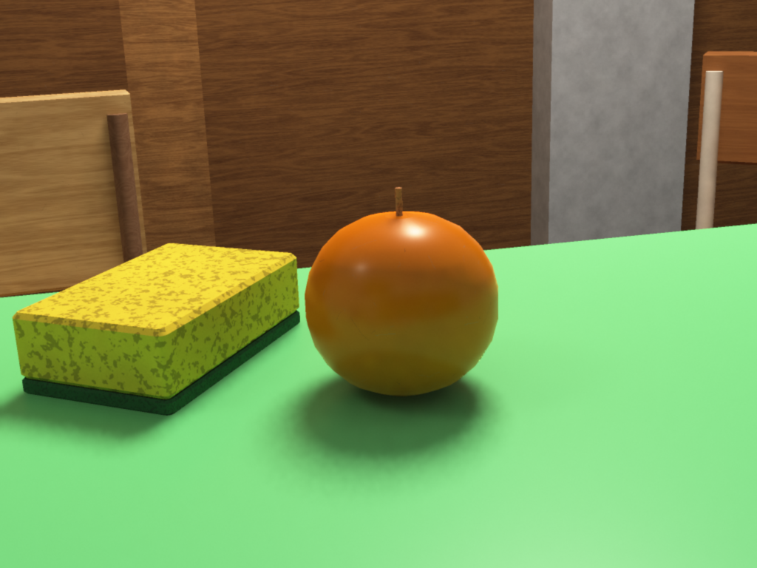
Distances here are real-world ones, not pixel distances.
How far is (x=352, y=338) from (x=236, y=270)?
9.6 centimetres

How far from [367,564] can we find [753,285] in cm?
29.4

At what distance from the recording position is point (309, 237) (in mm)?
2629

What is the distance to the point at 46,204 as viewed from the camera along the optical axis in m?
1.359

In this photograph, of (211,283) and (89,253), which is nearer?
(211,283)

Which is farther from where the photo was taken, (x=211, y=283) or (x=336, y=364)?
(x=211, y=283)

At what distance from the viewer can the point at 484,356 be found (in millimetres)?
403

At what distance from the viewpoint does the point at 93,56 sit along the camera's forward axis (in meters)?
2.343

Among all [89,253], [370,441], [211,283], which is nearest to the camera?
[370,441]

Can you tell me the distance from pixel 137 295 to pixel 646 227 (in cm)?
252.0

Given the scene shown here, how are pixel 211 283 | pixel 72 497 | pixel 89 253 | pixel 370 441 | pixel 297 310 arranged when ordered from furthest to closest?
1. pixel 89 253
2. pixel 297 310
3. pixel 211 283
4. pixel 370 441
5. pixel 72 497

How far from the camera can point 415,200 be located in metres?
2.690

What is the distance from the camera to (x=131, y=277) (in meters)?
0.412

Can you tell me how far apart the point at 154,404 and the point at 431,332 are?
106 millimetres

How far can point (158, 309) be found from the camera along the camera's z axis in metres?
0.371

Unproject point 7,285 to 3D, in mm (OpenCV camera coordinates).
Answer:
(-517, 2, 1373)

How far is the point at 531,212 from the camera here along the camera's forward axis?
279.9cm

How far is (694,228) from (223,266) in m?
2.764

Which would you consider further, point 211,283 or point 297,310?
point 297,310

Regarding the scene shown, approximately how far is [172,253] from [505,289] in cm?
16.1

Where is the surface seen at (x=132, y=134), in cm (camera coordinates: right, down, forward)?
(-34.0, -20.7, 136.7)

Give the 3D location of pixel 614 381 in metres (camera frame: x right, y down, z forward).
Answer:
(0.090, 0.037, 0.375)

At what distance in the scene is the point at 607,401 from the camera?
0.357 meters
